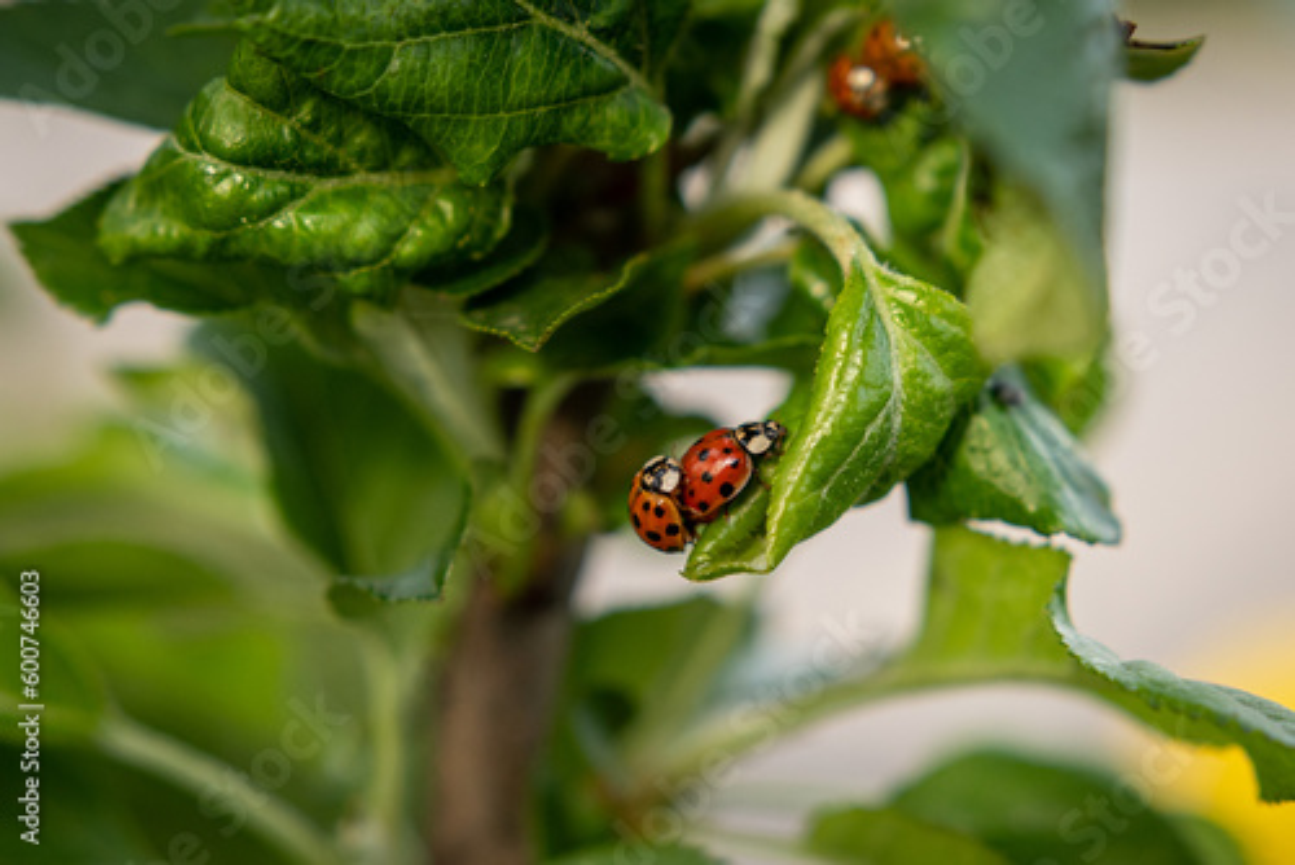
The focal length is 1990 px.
Camera-wise, the spot at pixel (239, 586) or the mating ladybug pair @ (698, 483), which is closer? mating ladybug pair @ (698, 483)
Camera-wise, the spot at pixel (55, 591) or the spot at pixel (221, 117), which is closer? spot at pixel (221, 117)
Camera-wise, the spot at pixel (944, 625) or the green leaf @ (299, 187), which is closer? green leaf @ (299, 187)
What's the depth of the ladybug @ (876, 73) in this frame in cm? Round it. Just the number. 13
The green leaf @ (299, 187) from the ladybug @ (876, 73), distance in cm? Round it. Just the number. 4
Distance, the mating ladybug pair @ (698, 483) to the spot at pixel (944, 625) in cm? Round it. Just the number. 4
Quick check: how far is the spot at pixel (221, 117) from the spot at pixel (239, 586) in cm? Round it. Just the number. 7
